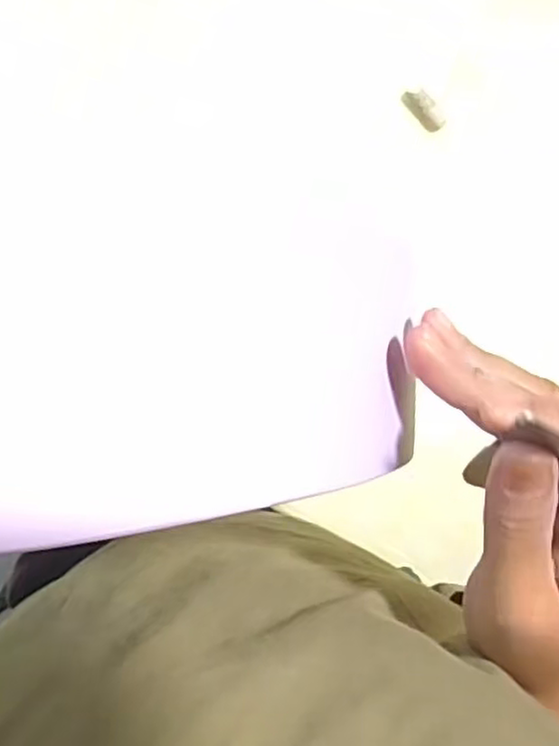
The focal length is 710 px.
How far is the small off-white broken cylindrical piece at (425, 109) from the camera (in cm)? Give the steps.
Endpoints: (407, 90), (440, 129)
True size ≈ 3.6 cm
Size in the image = √((440 − 407)² + (129 − 90)²) = 51 px
Depth = focal length × true size ÷ size in the image = 710 × 3.6 ÷ 51 = 50.1 cm
